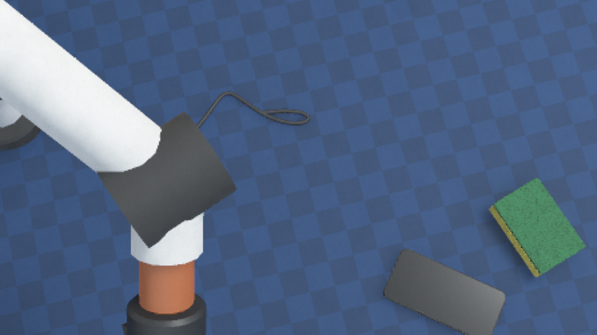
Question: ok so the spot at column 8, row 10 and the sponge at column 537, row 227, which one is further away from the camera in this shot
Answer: the sponge at column 537, row 227

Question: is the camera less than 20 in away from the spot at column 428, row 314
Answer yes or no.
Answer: no

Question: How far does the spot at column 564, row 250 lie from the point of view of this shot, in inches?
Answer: 46.4 in

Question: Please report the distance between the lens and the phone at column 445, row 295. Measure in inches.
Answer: 46.8 in

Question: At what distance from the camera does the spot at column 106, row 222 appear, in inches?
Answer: 48.3 in

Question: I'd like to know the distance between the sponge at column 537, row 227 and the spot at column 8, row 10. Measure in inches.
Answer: 29.6 in

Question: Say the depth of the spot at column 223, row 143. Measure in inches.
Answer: 49.4 in

